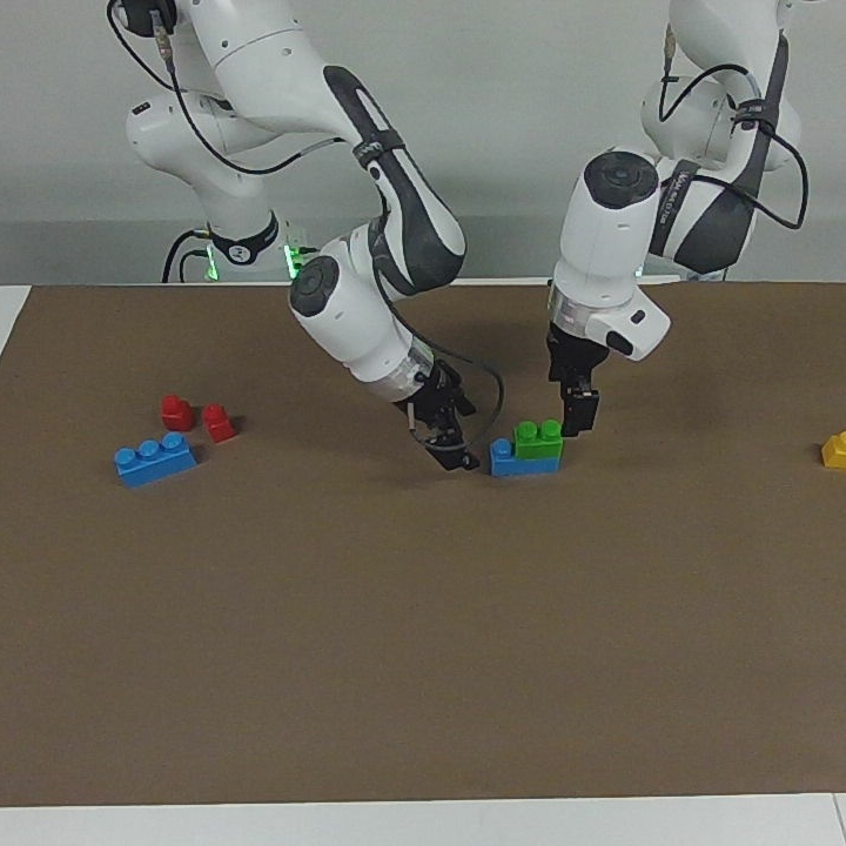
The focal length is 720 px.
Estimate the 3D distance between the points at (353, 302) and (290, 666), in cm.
44.1
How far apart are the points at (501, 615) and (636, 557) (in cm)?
19.7
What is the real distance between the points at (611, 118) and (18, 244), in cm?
155.9
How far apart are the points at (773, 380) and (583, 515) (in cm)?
40.1
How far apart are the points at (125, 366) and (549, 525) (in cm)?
70.3
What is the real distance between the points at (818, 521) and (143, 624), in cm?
89.2
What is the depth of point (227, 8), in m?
0.731
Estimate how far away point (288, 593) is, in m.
0.918
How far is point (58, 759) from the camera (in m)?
0.799
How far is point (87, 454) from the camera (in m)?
1.027
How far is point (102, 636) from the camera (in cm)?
88.0
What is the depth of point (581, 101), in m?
1.660
